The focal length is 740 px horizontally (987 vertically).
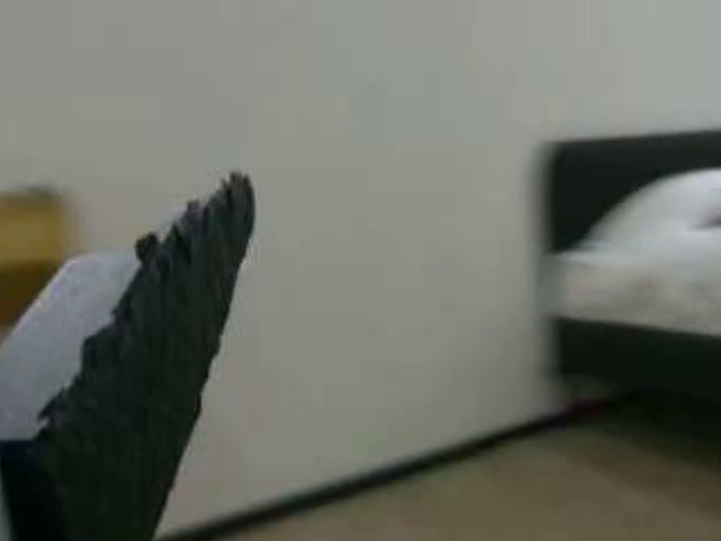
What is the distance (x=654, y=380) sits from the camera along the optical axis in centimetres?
232.7

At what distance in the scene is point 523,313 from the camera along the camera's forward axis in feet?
9.045

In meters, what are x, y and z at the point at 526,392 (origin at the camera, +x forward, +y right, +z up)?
(2.750, 0.632, -0.352)

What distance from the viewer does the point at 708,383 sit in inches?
82.30

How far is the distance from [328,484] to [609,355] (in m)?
1.015

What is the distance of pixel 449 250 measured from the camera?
8.711 ft

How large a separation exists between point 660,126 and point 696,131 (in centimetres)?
21.5

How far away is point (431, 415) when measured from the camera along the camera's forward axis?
2.612m

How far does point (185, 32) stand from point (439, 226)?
3.178ft

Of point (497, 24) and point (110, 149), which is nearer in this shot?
point (110, 149)

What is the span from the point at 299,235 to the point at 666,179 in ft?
5.009

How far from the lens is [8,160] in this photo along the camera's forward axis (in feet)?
7.104

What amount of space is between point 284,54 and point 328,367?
0.782 meters

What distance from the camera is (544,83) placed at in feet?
9.171

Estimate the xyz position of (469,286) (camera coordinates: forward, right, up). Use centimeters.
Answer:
(268.2, 40.3, -4.5)

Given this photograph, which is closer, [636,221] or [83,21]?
[83,21]

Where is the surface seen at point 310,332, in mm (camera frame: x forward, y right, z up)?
(2479, -154, -151)

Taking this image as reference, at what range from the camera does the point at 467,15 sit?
2.676 m

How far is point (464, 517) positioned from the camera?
86.34 inches

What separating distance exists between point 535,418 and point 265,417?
3.324ft

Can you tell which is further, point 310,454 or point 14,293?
point 310,454
